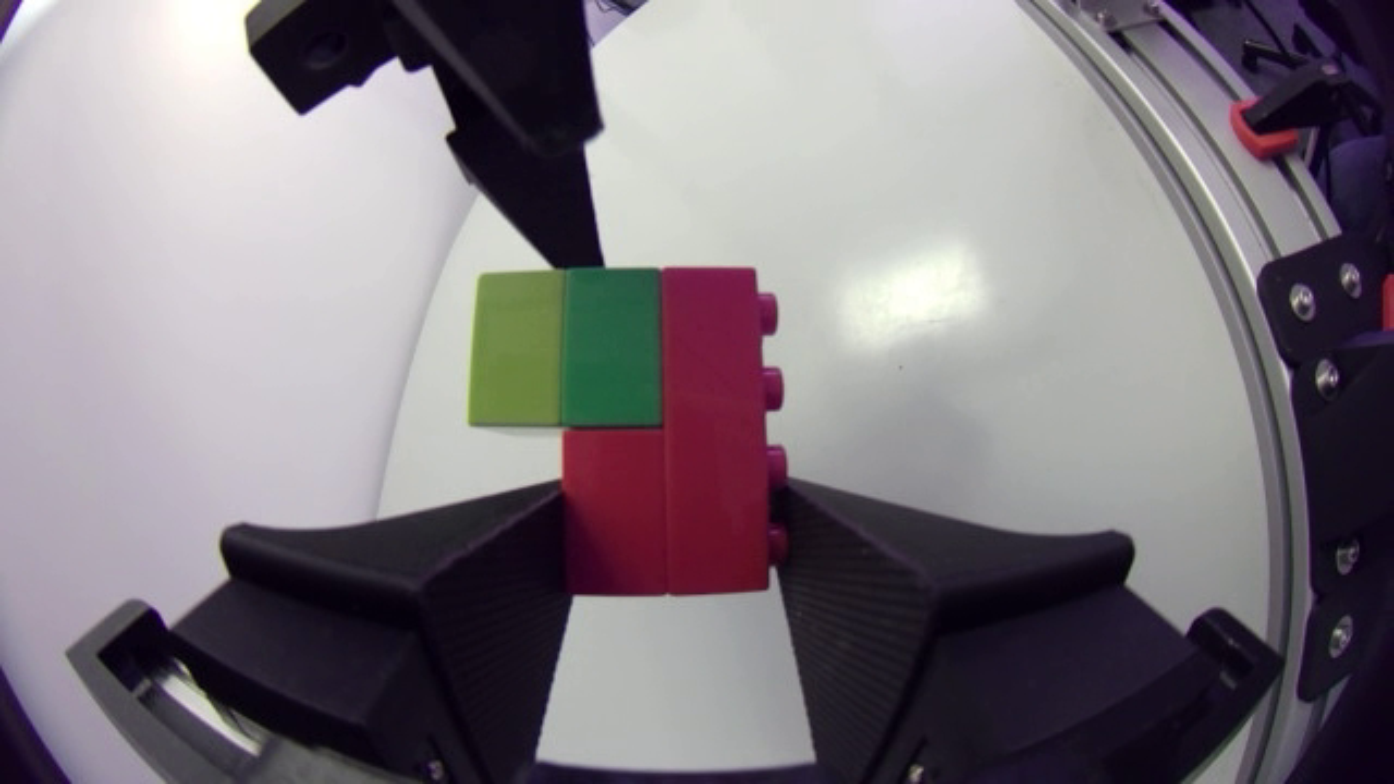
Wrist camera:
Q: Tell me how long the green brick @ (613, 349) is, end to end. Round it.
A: 3 cm
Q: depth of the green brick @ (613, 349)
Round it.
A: 8 cm
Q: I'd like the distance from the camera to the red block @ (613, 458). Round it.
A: 8 cm
